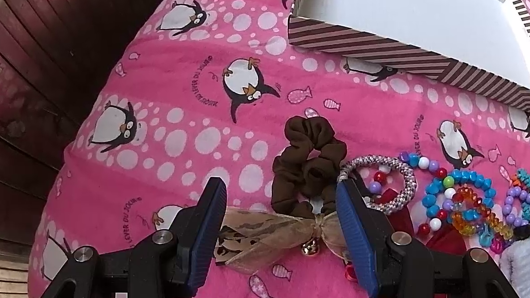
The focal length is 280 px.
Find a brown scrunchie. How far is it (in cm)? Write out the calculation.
Position in the image: (297, 174)
Endpoints: (274, 160), (338, 173)
Span in pixels = √((338 − 274)² + (173 − 160)²) = 65 px
Real span ≈ 4.4 cm
Depth = focal length × real span ÷ span in pixels = 280 × 4.4 ÷ 65 = 19.0 cm
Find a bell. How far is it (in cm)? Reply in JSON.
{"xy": [309, 249], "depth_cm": 16.6}
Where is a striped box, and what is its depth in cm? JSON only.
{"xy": [306, 33], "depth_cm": 22.6}
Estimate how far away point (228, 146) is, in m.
0.203
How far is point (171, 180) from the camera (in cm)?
18.8
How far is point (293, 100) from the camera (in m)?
0.223
